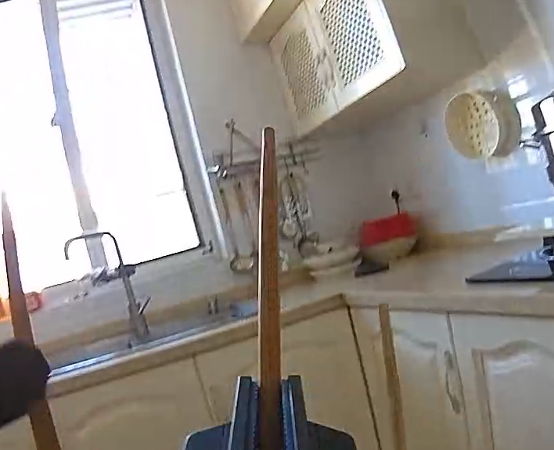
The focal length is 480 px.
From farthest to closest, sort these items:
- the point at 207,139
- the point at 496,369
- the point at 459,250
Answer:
the point at 207,139 → the point at 459,250 → the point at 496,369

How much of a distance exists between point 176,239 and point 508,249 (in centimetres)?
119.0

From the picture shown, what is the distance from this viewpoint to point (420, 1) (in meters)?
1.279

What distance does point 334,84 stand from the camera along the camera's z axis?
5.148 feet

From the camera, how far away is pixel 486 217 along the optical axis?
149.9cm

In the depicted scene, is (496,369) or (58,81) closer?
(496,369)

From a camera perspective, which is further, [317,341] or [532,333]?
[317,341]

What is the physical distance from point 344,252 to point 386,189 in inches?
17.01

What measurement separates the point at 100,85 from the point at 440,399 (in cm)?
165.1

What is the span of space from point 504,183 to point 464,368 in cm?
74.1

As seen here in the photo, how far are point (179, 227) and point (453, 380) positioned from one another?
48.10 inches

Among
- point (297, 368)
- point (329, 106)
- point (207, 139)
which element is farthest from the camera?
point (207, 139)

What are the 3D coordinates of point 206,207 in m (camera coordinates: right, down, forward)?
(-0.268, -0.067, 1.828)

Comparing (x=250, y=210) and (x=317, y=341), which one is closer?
(x=317, y=341)

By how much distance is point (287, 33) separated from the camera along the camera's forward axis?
1766mm

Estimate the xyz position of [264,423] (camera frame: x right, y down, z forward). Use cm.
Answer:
(-0.3, 4.6, 10.5)

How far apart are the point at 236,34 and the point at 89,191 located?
34.39 inches

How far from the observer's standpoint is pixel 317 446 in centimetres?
8.8

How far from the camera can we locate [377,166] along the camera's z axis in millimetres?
2004

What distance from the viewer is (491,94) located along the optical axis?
4.305 feet

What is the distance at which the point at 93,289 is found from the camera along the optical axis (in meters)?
1.580

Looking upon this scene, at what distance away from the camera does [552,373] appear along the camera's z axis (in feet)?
2.195

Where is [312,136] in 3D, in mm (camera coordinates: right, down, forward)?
(140, -349, 1881)
